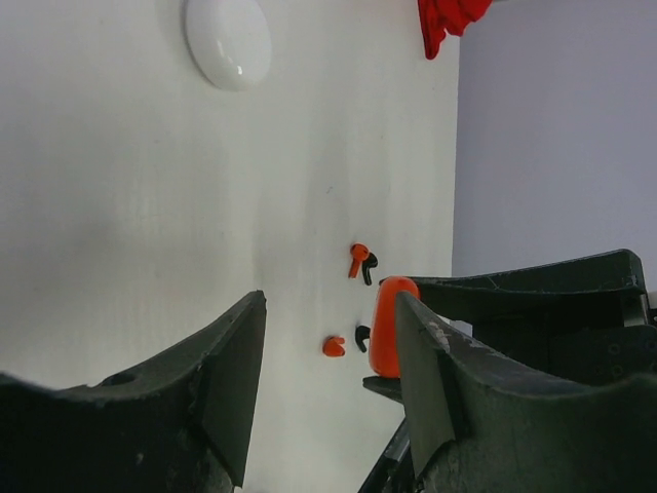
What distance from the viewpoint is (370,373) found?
1.371 ft

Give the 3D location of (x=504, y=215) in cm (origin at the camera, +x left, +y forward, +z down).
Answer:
(-33.1, 77.8, -5.9)

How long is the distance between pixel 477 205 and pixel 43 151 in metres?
0.771

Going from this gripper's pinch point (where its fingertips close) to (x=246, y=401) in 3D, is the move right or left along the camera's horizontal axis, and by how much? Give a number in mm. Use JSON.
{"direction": "left", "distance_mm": 22}

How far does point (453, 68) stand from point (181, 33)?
607mm

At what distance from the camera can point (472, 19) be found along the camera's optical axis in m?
0.537

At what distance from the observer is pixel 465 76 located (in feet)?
2.553

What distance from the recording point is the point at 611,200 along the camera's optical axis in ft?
2.278

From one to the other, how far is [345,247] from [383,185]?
0.350 feet

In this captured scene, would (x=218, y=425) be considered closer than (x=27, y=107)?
Yes

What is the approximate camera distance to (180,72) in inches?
7.03

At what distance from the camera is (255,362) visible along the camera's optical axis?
0.124m

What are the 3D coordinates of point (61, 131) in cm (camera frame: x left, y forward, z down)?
(9.4, 13.6, -3.9)

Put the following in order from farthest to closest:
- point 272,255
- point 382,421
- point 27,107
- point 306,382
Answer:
point 382,421
point 306,382
point 272,255
point 27,107

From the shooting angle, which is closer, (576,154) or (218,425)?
(218,425)

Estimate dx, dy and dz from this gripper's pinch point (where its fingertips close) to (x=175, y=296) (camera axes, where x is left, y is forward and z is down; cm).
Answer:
(7.1, 3.5, 0.4)

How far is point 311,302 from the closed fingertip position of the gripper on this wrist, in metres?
0.151

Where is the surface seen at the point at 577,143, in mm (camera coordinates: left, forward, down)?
(-433, 707, -182)

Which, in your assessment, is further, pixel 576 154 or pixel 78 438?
pixel 576 154

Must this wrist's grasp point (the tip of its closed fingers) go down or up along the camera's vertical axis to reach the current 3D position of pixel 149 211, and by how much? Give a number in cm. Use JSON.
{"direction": "up", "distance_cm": 3.4}

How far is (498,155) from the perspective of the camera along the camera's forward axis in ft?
2.522

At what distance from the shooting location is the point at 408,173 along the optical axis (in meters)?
0.490

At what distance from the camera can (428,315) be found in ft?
0.372

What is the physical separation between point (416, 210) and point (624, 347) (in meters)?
0.366

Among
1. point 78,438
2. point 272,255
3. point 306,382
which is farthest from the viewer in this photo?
point 306,382

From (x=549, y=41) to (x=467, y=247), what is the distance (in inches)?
15.72

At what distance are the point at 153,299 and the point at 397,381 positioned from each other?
11.6 cm
